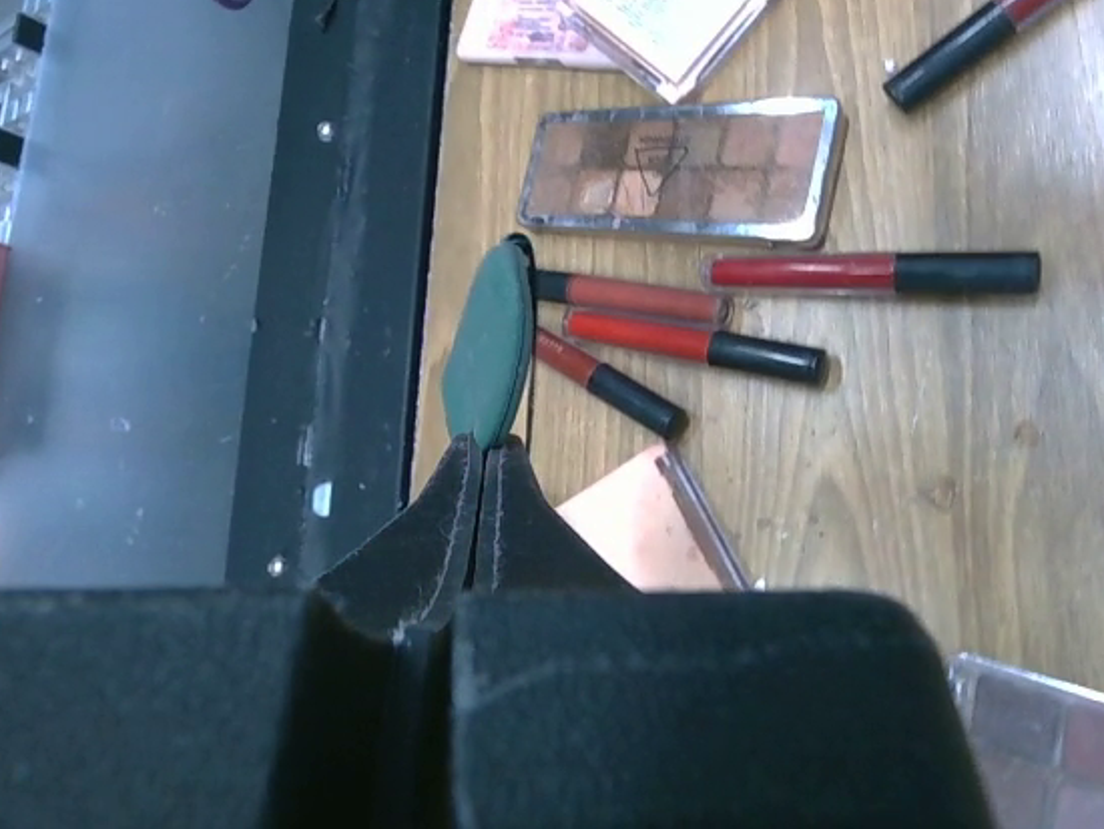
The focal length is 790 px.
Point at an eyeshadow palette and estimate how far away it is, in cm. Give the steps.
Position in the image: (719, 171)
Edge pixels: (678, 234), (686, 106)
Size in the image = sqrt((686 - 678)^2 + (234 - 106)^2) = 128 px
Actual size ≈ 5.0 cm
Depth = focal length * actual size / size in the image = 790 * 5.0 / 128 = 30.9 cm
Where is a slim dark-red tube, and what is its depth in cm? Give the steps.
Position in the image: (834, 271)
Edge pixels: (707, 271), (894, 271)
Size in the image = 894 - 707 = 187 px
Actual size ≈ 6.3 cm
Depth = focal length * actual size / size in the image = 790 * 6.3 / 187 = 26.6 cm
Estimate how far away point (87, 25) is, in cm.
68.0
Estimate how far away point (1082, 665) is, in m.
0.21
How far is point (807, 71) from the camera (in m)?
0.29
